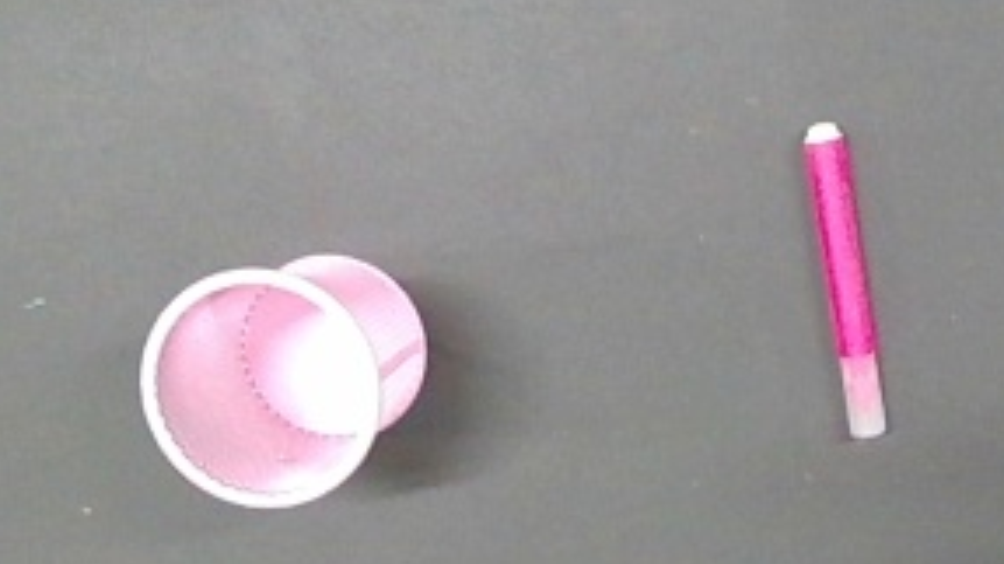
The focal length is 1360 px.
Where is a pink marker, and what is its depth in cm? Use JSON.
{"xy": [827, 159], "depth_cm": 55.9}
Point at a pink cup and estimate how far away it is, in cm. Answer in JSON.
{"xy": [278, 369], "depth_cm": 59.0}
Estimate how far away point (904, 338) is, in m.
0.582
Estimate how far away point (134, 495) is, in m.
0.615
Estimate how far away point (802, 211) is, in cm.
57.1
